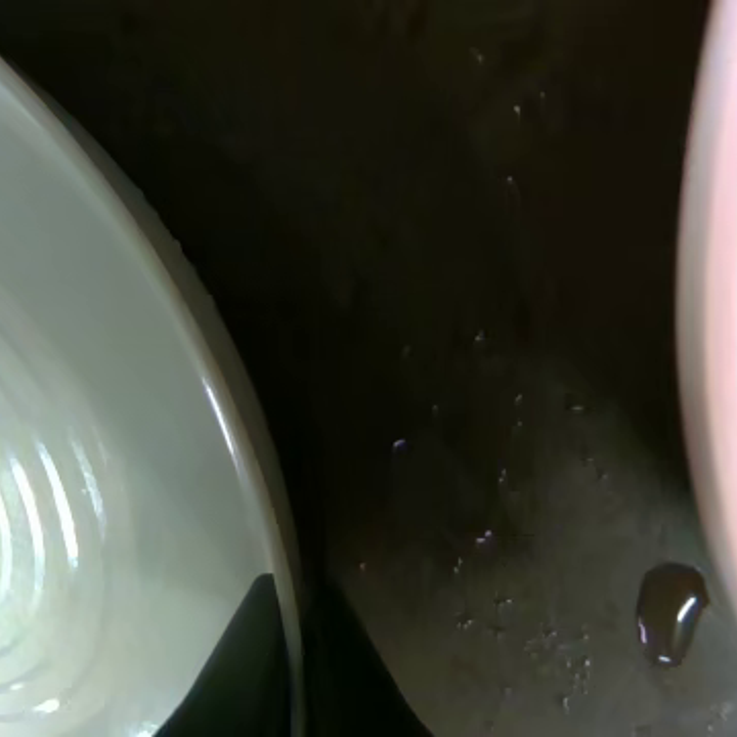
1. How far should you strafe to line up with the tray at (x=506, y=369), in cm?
2.7 cm right.
